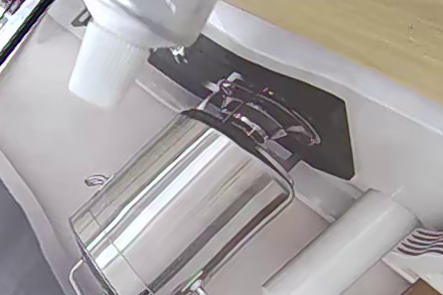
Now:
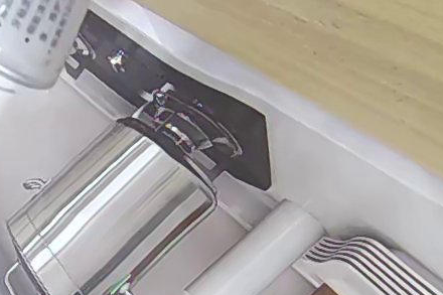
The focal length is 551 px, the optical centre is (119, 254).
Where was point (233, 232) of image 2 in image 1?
[313, 224]
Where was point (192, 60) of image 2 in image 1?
[261, 47]
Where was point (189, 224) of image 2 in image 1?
[265, 217]
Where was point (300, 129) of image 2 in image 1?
[386, 113]
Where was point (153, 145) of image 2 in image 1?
[222, 136]
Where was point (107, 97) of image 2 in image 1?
[169, 89]
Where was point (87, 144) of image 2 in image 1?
[150, 138]
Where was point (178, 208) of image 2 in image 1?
[252, 201]
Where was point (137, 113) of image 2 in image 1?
[202, 104]
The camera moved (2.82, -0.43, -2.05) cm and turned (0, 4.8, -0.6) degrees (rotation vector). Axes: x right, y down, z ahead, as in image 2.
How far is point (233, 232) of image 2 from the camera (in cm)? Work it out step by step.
In image 1: (313, 224)
Lens distortion: small
Corrected for the turn = (313, 224) rotated by (0, -4.8, 0.6) degrees = (263, 227)
Parallax in x = 263 − 233 = 30 px
Pixels from centre = 263 − 119 = 144 px
Depth = (focal length × move right − pixels from centre × move ahead) / parallax = (551 × 2.82 − 144 × (-2.05)) / 30 = (1553.82 − (-295.2)) / 30 = 1849.02 / 30 = 61.6 cm
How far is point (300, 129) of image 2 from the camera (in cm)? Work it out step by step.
In image 1: (386, 113)
Lens distortion: small
Corrected for the turn = (386, 113) rotated by (0, -4.8, 0.6) degrees = (332, 121)
Parallax in x = 332 − 300 = 32 px
Pixels from centre = 332 − 119 = 213 px
Depth = (focal length × move right − pixels from centre × move ahead) / parallax = (551 × 2.82 − 213 × (-2.05)) / 32 = (1553.82 − (-436.65)) / 32 = 1990.47 / 32 = 62.2 cm
